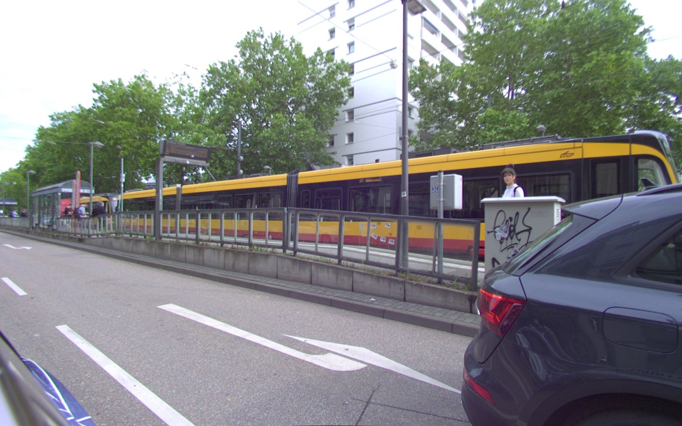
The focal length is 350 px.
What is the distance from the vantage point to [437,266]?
20.2ft

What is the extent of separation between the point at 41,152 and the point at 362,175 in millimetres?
80583

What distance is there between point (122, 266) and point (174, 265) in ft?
7.33

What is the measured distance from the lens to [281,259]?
7082 mm

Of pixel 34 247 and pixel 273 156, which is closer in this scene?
pixel 34 247

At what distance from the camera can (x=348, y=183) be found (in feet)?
44.7

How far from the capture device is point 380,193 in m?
15.4

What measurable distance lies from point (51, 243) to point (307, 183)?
14.4 m

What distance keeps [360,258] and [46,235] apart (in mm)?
23510

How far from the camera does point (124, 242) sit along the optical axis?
12.9m

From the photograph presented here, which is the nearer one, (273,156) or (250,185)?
(250,185)

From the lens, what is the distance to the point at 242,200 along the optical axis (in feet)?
73.7

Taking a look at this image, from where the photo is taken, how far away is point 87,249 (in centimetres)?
1459

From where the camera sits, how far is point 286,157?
38.9 m

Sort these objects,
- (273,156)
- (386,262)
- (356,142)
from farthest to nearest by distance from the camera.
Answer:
1. (356,142)
2. (273,156)
3. (386,262)

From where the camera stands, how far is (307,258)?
6810 mm

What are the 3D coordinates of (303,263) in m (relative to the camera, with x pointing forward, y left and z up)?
(6.72, 0.62, -0.96)

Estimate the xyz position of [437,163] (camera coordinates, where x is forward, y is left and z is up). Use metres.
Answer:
(11.31, -3.26, 1.51)

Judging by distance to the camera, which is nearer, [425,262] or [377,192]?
[425,262]

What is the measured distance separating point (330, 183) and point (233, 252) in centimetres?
677

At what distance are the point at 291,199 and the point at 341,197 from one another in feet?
8.50

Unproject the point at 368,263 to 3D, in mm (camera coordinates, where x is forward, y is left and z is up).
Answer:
(5834, -547, -825)

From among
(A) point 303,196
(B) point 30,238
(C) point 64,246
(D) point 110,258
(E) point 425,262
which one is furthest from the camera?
(B) point 30,238
